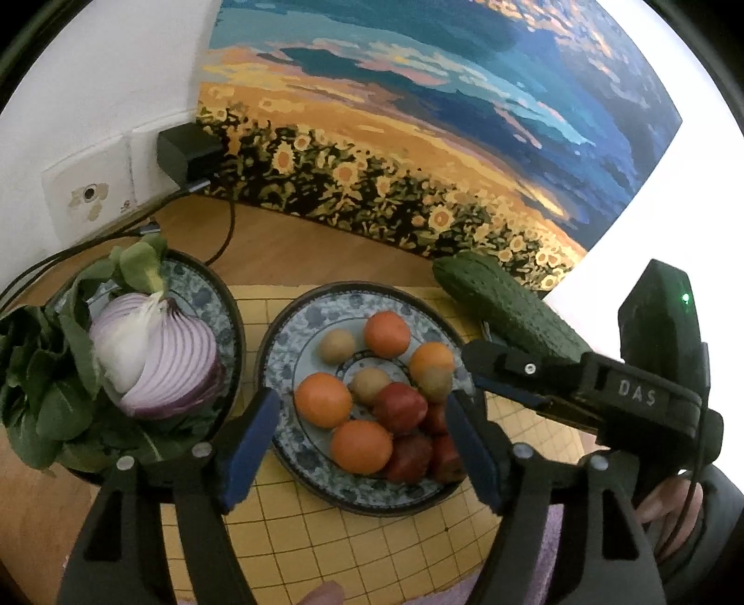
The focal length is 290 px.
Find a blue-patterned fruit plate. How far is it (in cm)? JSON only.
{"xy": [298, 326], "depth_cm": 20.1}
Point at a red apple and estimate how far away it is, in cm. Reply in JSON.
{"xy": [400, 407], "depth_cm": 15.4}
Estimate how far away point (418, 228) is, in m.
0.298
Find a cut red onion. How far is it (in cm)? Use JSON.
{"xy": [163, 359], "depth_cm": 11.5}
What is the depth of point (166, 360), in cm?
11.5
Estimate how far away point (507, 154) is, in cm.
21.7
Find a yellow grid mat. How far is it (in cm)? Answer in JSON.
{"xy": [372, 549], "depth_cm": 13.8}
